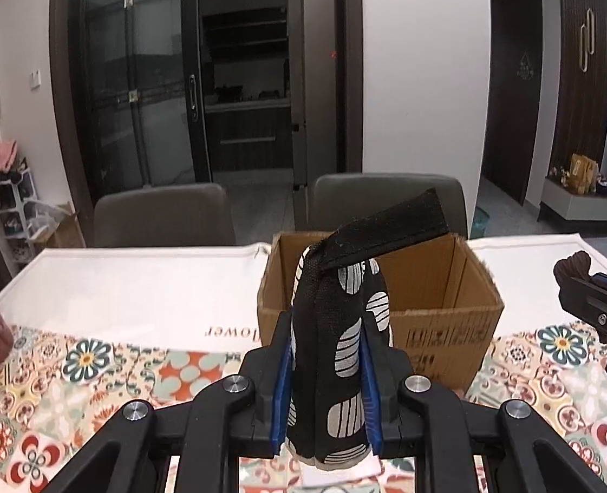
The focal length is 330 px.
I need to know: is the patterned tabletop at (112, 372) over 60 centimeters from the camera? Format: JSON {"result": false}
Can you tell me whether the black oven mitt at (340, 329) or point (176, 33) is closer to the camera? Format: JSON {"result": "black oven mitt at (340, 329)"}
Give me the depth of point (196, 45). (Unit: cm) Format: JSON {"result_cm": 122.9}
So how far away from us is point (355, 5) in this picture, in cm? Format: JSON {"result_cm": 106.6}
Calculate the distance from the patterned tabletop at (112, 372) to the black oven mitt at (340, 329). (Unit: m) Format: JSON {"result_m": 0.440}
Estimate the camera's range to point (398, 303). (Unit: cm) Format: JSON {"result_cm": 43.6}
